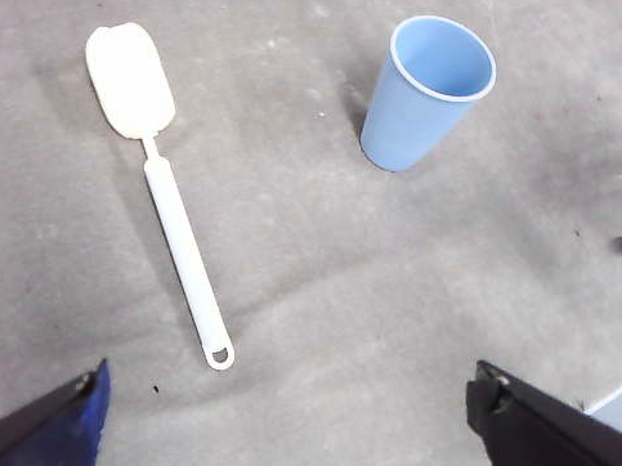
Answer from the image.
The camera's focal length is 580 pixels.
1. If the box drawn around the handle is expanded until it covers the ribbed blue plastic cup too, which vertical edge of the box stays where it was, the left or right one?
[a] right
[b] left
[b]
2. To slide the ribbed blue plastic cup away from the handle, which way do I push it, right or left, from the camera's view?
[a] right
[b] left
[a]
